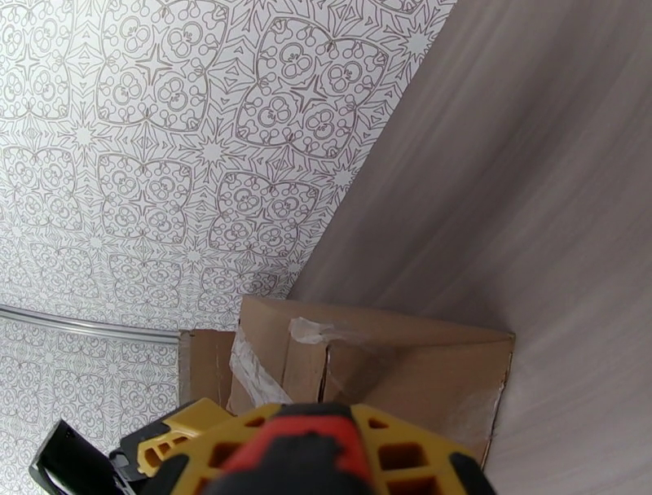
| the point at <297, 133> z distance from camera (centimetres) | 46.0 |
| d(the box near <391, 383>, the point at <239, 435>) (centimetres) | 12.5 |
| range to the box near <391, 383> (centimetres) | 17.6 |
